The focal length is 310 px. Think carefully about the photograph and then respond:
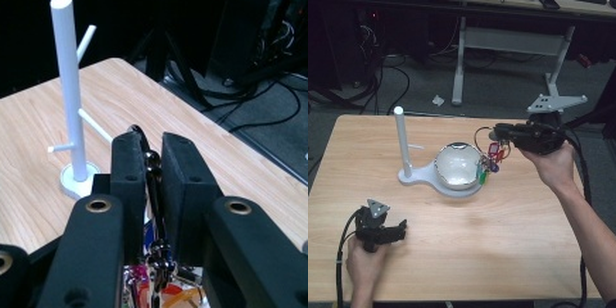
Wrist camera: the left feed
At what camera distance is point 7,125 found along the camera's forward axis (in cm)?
52.0

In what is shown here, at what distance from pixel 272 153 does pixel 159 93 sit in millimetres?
994

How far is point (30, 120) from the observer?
1.744ft

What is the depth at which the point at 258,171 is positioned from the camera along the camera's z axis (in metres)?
0.487

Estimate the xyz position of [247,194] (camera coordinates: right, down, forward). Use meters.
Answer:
(0.133, 0.058, 0.455)

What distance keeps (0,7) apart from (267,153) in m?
1.222

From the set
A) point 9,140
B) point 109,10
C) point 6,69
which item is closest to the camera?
point 9,140

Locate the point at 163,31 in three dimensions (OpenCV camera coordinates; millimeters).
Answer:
(42, -581, 1457)

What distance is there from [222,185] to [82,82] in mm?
350

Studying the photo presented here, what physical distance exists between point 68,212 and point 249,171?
0.278 metres

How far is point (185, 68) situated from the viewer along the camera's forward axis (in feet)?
5.013

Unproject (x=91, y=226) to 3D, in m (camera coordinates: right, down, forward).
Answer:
(-0.013, 0.015, 0.064)

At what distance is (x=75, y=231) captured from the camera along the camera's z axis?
6.2 cm

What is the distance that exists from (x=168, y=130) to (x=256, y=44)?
1.238 metres

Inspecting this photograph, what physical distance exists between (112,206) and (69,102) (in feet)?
0.934

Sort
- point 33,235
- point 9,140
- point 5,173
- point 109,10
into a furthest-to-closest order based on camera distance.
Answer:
point 109,10 > point 9,140 > point 5,173 > point 33,235

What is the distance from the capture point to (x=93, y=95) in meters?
0.592

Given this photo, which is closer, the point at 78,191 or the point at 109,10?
the point at 78,191

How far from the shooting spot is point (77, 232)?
0.062m

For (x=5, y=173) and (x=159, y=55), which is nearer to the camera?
(x=5, y=173)

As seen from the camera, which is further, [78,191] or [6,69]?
[6,69]

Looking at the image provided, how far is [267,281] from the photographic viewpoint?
52mm

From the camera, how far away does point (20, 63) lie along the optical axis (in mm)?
1080
